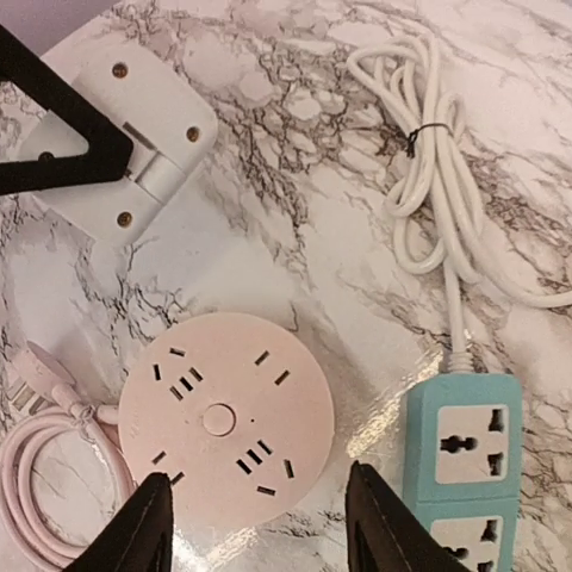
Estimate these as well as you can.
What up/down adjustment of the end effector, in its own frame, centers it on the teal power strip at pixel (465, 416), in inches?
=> For the arm to point straight at the teal power strip at pixel (465, 416), its up/down shift in the gripper's frame is 1.2 inches down.
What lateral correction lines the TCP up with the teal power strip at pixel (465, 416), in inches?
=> Roughly 3.5 inches to the right for the teal power strip at pixel (465, 416).
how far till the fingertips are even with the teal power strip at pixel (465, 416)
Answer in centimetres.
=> The teal power strip at pixel (465, 416): 5.1 centimetres.
